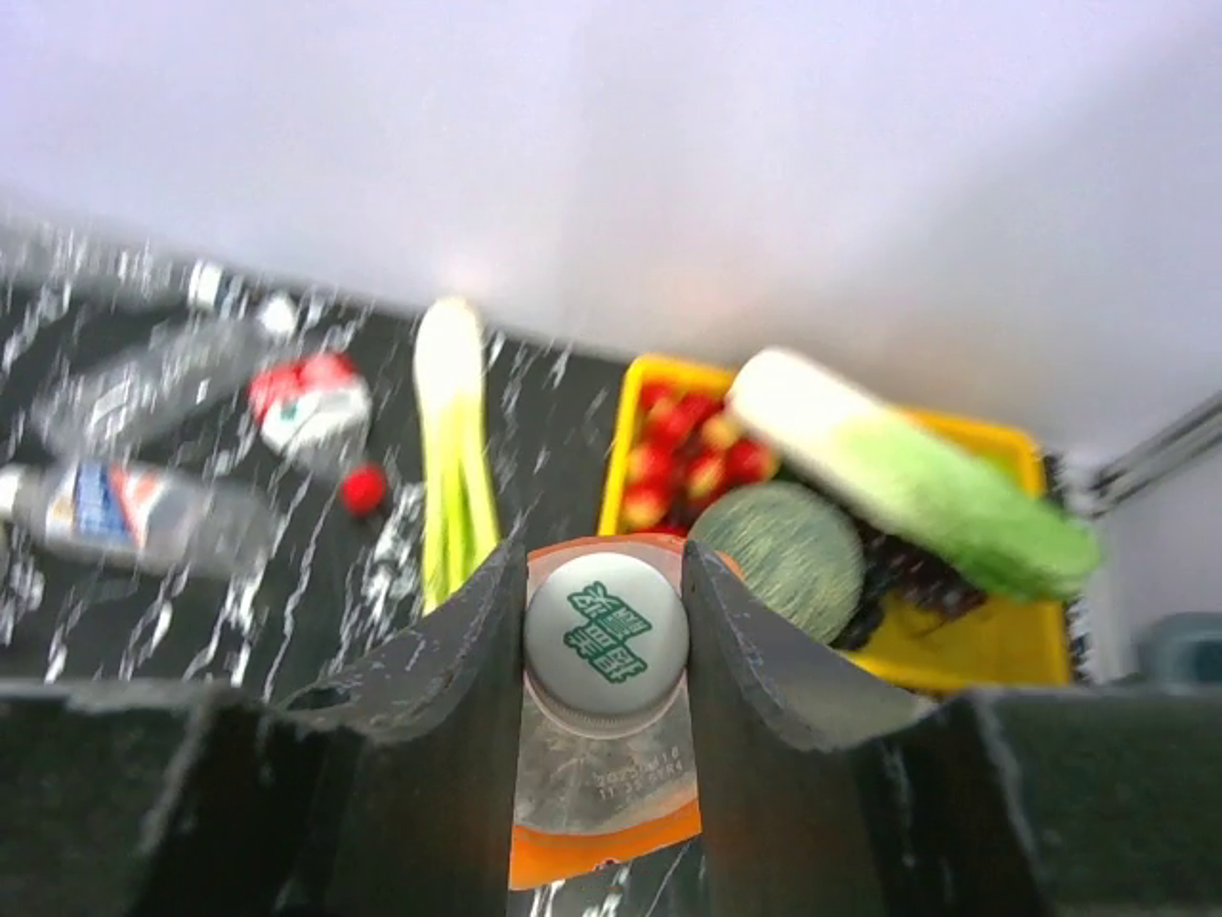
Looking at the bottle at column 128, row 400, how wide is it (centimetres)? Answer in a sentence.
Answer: A gripper closing on the bottle at column 128, row 400 needs an opening of about 6.4 cm.
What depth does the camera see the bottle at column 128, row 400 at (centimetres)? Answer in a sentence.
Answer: In camera coordinates, the bottle at column 128, row 400 has a depth of 60.1 cm.
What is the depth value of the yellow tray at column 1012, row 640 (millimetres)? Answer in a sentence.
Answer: The z-distance from the camera to the yellow tray at column 1012, row 640 is 634 mm.
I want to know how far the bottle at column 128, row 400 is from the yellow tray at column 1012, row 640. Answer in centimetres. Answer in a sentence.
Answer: Measured point to point, the bottle at column 128, row 400 and the yellow tray at column 1012, row 640 are 76.3 cm apart.
